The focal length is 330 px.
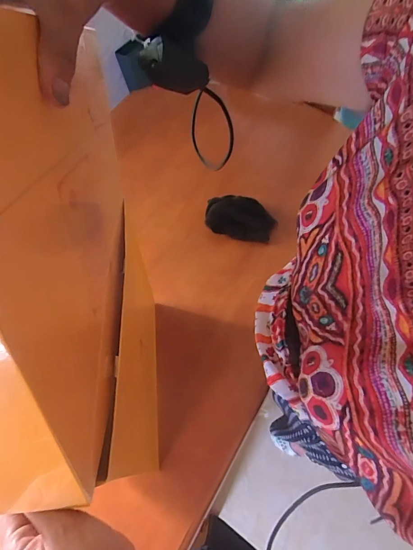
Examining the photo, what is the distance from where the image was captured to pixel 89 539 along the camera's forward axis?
235mm

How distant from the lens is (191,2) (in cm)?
26.8

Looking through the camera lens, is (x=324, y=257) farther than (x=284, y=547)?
No

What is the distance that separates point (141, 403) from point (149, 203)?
446 mm

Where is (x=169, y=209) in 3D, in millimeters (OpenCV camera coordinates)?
(-89, -158, 781)

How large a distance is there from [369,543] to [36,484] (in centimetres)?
110.8

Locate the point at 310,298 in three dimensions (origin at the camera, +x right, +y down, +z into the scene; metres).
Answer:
(0.104, 0.023, 0.328)

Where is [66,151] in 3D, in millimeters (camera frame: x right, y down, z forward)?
(-99, -87, 230)

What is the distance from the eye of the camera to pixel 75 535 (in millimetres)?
233

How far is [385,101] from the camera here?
257mm

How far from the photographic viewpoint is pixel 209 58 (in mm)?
312

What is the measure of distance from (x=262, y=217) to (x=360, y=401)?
0.522 metres

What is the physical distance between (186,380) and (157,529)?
0.756 feet

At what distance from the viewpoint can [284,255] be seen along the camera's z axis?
2.266ft

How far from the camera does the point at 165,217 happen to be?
773 millimetres

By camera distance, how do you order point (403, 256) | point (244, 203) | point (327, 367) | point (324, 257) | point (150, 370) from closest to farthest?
point (403, 256), point (327, 367), point (324, 257), point (150, 370), point (244, 203)

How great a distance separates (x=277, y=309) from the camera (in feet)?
1.396

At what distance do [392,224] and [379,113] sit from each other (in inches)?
3.67

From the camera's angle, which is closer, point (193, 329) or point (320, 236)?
point (320, 236)

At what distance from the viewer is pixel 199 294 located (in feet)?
2.246

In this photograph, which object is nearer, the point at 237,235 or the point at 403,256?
the point at 403,256

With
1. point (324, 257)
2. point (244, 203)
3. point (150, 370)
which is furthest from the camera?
point (244, 203)

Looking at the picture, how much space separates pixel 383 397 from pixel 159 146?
80.5 cm
